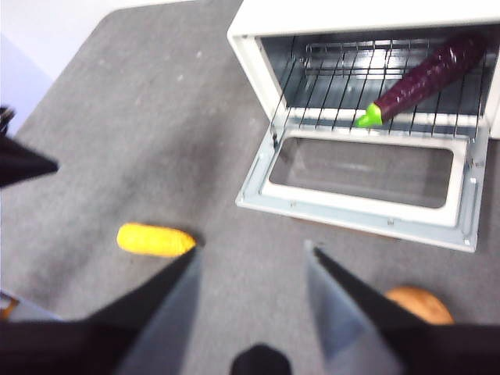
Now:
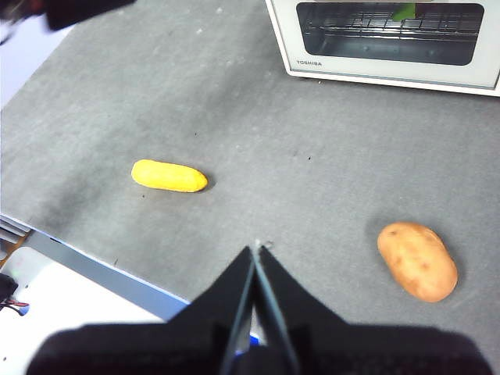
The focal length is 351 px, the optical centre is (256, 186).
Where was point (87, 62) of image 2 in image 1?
[70, 117]
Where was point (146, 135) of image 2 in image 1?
[132, 193]
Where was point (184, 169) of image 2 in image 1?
[171, 232]
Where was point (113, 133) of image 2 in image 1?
[99, 192]
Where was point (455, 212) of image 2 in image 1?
[458, 269]
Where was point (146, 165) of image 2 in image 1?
[132, 231]
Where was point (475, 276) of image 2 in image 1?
hidden
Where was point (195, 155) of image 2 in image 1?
[183, 213]
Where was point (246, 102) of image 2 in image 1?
[231, 152]
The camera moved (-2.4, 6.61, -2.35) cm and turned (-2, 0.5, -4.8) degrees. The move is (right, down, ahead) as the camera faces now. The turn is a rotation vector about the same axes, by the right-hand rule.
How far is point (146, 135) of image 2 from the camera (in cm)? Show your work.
In image 1: (132, 193)
Lens distortion: small
Without the rotation = (132, 193) rotated by (2, -0.5, 4.8) degrees = (129, 170)
Parallax in y = 170 - 135 = 35 px
Pixels from centre = 170 - 186 = -16 px
Depth = (focal length · move down - pixels from centre · move ahead) / parallax = (351 · 6.61 - (-16) · (-2.35)) / 35 = (2320.11 - 37.6) / 35 = 2282.51 / 35 = 65.2 cm
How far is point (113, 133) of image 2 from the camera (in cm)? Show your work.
In image 1: (99, 192)
Lens distortion: small
Without the rotation = (99, 192) rotated by (2, -0.5, 4.8) degrees = (96, 166)
Parallax in y = 166 - 133 = 33 px
Pixels from centre = 166 - 186 = -20 px
Depth = (focal length · move down - pixels from centre · move ahead) / parallax = (351 · 6.61 - (-20) · (-2.35)) / 33 = (2320.11 - 47) / 33 = 2273.11 / 33 = 68.9 cm
